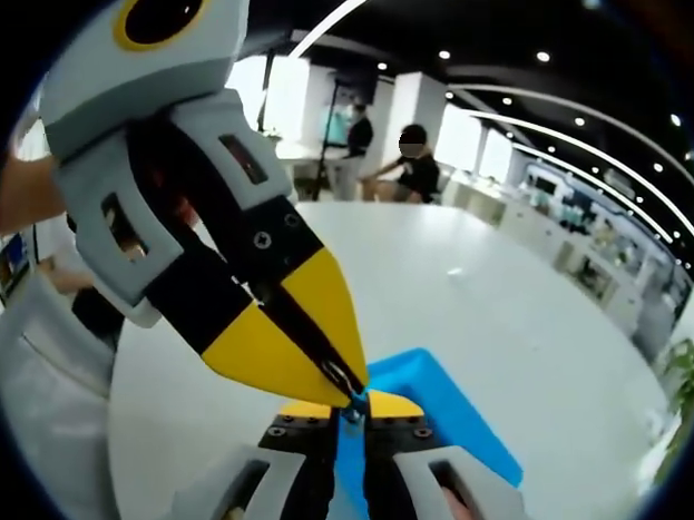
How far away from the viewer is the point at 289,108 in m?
3.110

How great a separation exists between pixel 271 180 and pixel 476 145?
545.4 cm

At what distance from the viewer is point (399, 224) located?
673 millimetres

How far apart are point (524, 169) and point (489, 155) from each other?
87.2cm

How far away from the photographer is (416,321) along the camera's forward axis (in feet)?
1.080

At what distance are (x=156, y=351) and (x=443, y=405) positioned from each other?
327 mm

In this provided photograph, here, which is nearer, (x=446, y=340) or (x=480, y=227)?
(x=446, y=340)

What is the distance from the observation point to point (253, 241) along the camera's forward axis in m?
0.070

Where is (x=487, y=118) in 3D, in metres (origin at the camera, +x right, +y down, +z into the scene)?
(3.012, -3.150, 3.801)

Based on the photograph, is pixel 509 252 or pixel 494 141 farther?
pixel 494 141

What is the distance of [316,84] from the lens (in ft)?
10.104

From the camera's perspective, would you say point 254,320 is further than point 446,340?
No

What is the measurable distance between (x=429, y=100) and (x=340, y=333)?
428.1cm

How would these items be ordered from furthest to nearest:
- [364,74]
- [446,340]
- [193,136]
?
[364,74] → [446,340] → [193,136]

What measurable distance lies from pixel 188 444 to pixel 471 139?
546.2cm

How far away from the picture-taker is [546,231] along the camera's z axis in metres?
1.745

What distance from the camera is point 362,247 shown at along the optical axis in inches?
20.01

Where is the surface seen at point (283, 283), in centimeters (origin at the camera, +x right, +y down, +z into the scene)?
(-1.9, 0.7, 7.0)

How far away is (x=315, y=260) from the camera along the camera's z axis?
0.251 ft

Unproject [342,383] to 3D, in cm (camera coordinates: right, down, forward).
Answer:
(-0.2, 4.3, 7.4)

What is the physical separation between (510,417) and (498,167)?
5.699 m

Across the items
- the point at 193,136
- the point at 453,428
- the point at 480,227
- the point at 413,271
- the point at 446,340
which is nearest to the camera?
the point at 193,136

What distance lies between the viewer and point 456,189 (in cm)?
288.4
